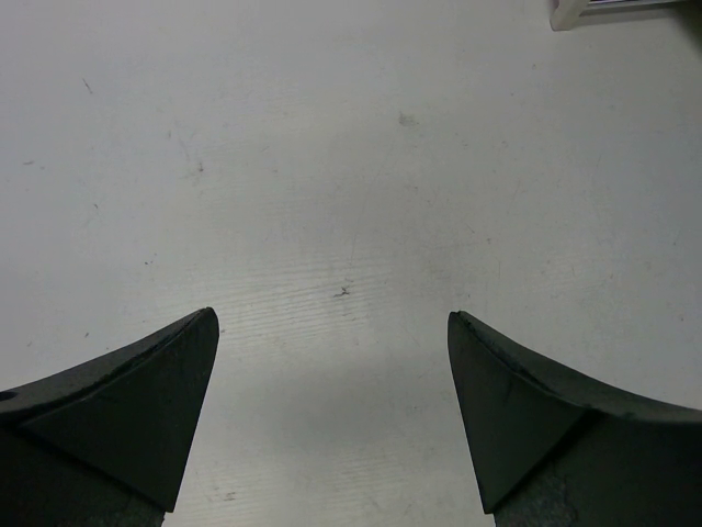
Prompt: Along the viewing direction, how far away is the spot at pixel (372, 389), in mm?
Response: 359 mm

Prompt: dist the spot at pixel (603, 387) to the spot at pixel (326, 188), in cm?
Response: 32.4 cm

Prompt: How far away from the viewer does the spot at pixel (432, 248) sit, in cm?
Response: 38.2 cm

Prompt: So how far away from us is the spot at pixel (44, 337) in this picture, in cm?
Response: 35.4 cm

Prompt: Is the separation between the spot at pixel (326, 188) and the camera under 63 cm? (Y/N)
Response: Y

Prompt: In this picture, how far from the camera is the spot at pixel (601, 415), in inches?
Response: 2.4 in

